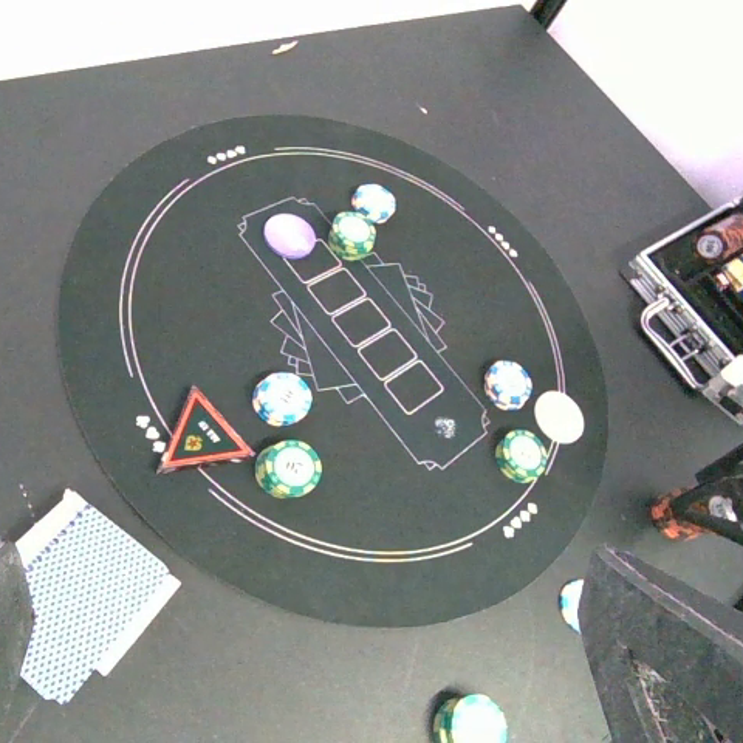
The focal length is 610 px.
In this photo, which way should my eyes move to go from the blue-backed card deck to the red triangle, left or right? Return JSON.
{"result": "right"}
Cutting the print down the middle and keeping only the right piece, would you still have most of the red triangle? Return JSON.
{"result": "no"}
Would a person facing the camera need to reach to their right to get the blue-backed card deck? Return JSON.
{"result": "yes"}
